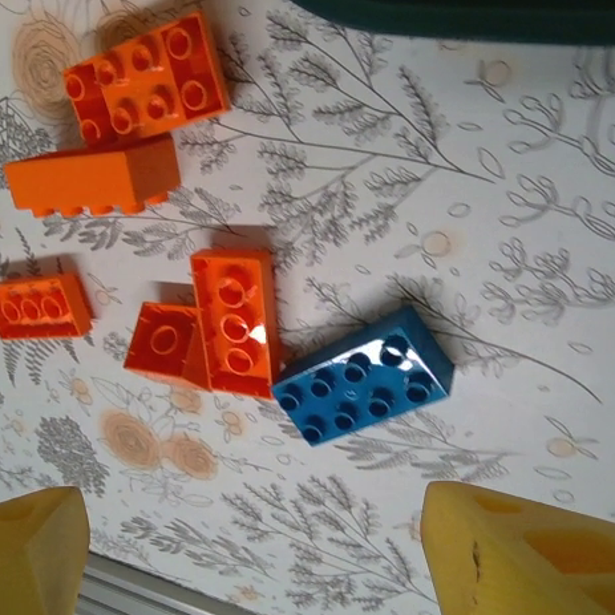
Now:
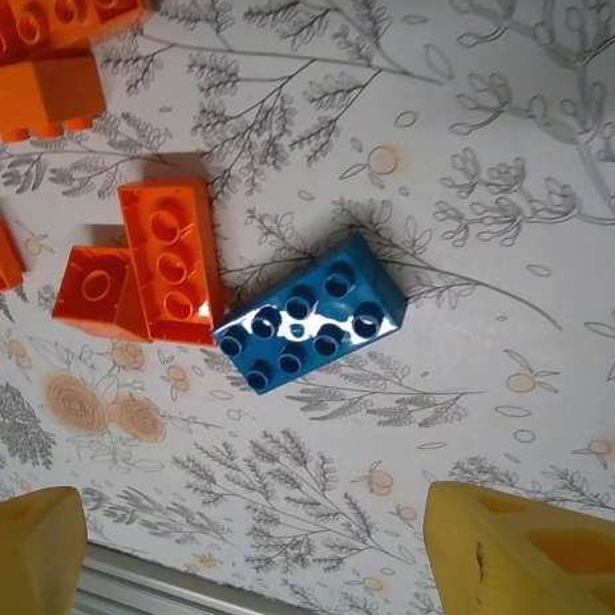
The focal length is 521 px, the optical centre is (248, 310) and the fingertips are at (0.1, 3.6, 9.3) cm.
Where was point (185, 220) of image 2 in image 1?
[249, 286]
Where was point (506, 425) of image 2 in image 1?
[546, 485]
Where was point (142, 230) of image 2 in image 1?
[209, 292]
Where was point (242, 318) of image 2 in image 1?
[299, 375]
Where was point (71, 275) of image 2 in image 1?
[140, 329]
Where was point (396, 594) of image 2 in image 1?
out of view
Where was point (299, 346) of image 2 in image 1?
[352, 405]
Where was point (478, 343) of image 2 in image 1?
[521, 409]
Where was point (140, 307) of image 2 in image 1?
[203, 361]
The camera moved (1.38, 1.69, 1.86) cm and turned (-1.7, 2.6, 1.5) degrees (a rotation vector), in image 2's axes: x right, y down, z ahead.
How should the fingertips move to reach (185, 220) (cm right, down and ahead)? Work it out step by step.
Match in image 1: (249, 286)
Lens distortion: small
Without the rotation = (249, 286) rotated by (1.7, -2.6, -1.5) degrees = (224, 271)
Disparity in y = 271 - 220 = 51 px
Pixels from centre = 271 - 310 = -39 px
Depth = (focal length * move down - pixels from centre * move ahead) / disparity = (521 * 1.69 - (-39) * 1.86) / 51 = (880.49 - (-72.54)) / 51 = 953.03 / 51 = 18.7 cm
Right of the camera = (x - centre x) * depth / focal length = (185 - 248) * 18.7 / 521 = -2.3 cm
Down from the camera = (y - centre y) * depth / focal length = (220 - 310) * 18.7 / 521 = -3.2 cm
From the fingertips = (right, down, depth) - fingertips = (-2.3, -3.2, 18.7) - (0.1, 3.6, 9.3) = (-2.4, -6.8, 9.4) cm
Would closing now pinch that exact spot? no
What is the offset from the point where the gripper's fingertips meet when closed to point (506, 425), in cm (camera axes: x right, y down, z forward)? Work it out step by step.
Match in image 1: (546, 485)
Lens distortion: small
Without the rotation = (546, 485) rotated by (1.7, -2.6, -1.5) degrees = (517, 457)
Disparity in y = 457 - 425 = 32 px
Pixels from centre = 457 - 310 = 147 px
Depth = (focal length * move down - pixels from centre * move ahead) / disparity = (521 * 1.69 - 147 * 1.86) / 32 = (880.49 - 273.42) / 32 = 607.07 / 32 = 19.0 cm
Right of the camera = (x - centre x) * depth / focal length = (506 - 248) * 19.0 / 521 = 9.4 cm
Down from the camera = (y - centre y) * depth / focal length = (425 - 310) * 19.0 / 521 = 4.2 cm
From the fingertips = (right, down, depth) - fingertips = (9.4, 4.2, 19.0) - (0.1, 3.6, 9.3) = (9.3, 0.6, 9.7) cm
Would closing now pinch that exact spot? no
